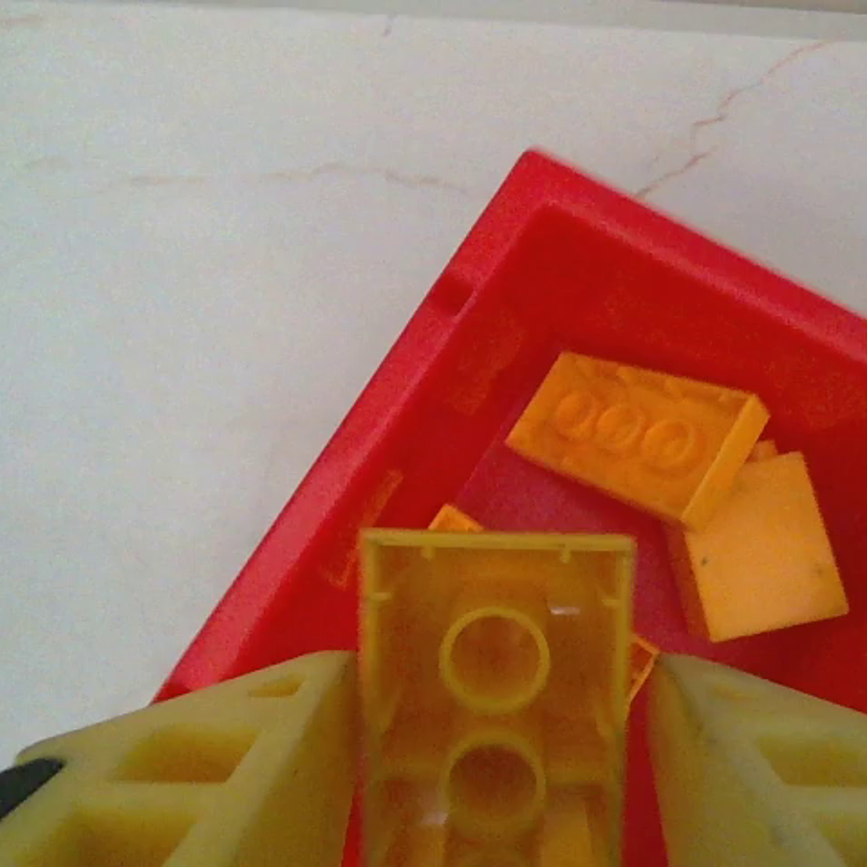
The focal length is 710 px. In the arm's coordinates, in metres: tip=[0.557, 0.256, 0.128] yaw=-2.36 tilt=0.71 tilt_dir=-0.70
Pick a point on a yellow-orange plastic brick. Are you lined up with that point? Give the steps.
Yellow-orange plastic brick: at (495, 671)
Going straight down, the gripper lands at: (507, 687)
Error right in the picture ≈ -0.001 m
Error up in the picture ≈ 0.002 m
Picture right, in the arm's axes = (cos(yaw), sin(yaw)) = (cos(-2.36), sin(-2.36)) = (-0.710, -0.704)
Picture up, in the arm's axes = (-sin(yaw), cos(yaw)) = (0.704, -0.710)
Move = error right · picture right + error up · picture up = -0.001 · (-0.710, -0.704) + 0.002 · (0.704, -0.710) = (0.002, -0.001) m
New position = tip + move = (0.557, 0.256) + (0.002, -0.001) = (0.559, 0.255) m
Distance to move = √(0.002² + (-0.001)²) = 0.002 m
Lined up (within 0.02 m)? 0.002 < 0.02, so yes
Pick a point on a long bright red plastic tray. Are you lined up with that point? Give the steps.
Long bright red plastic tray: at (383, 416)
Going straight down, the gripper lands at: (507, 687)
Error right in the picture ≈ -0.025 m
Error up in the picture ≈ 0.044 m
Picture right, in the arm's axes = (cos(yaw), sin(yaw)) = (cos(-2.36), sin(-2.36)) = (-0.710, -0.704)
Picture up, in the arm's axes = (-sin(yaw), cos(yaw)) = (0.704, -0.710)
Move = error right · picture right + error up · picture up = -0.025 · (-0.710, -0.704) + 0.044 · (0.704, -0.710) = (0.049, -0.014) m
New position = tip + move = (0.557, 0.256) + (0.049, -0.014) = (0.606, 0.242) m
Distance to move = √(0.049² + (-0.014)²) = 0.051 m
Lined up (within 0.02 m)? 0.051 ≥ 0.02, so no
